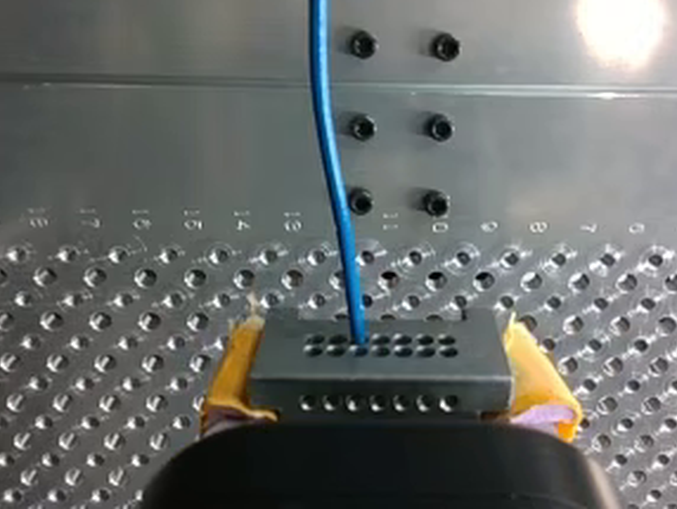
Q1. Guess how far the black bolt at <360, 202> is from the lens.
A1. 283 mm

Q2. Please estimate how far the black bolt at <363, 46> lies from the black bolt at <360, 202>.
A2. 60 mm

